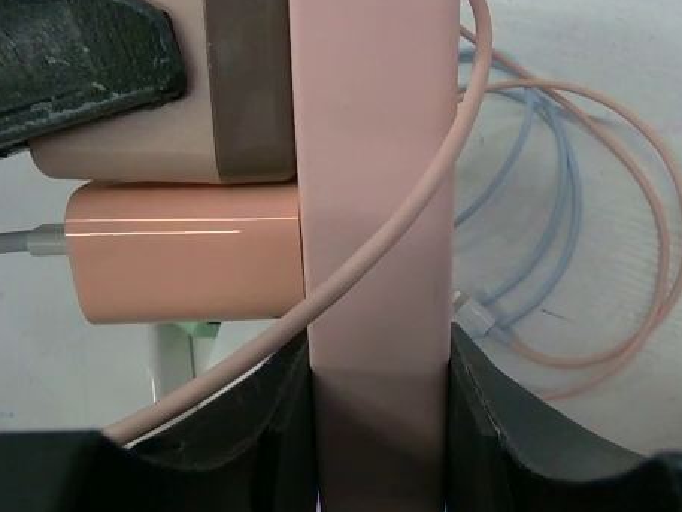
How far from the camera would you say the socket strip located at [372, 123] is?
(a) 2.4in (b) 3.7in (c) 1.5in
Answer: (b) 3.7in
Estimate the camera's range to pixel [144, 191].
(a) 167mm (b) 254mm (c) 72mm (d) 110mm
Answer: (d) 110mm
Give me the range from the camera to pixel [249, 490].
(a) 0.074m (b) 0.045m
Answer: (a) 0.074m
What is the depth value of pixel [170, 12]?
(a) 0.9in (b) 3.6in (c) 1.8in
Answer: (b) 3.6in
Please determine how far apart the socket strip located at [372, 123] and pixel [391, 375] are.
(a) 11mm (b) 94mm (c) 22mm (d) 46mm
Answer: (d) 46mm
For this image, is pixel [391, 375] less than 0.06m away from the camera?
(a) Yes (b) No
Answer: (b) No
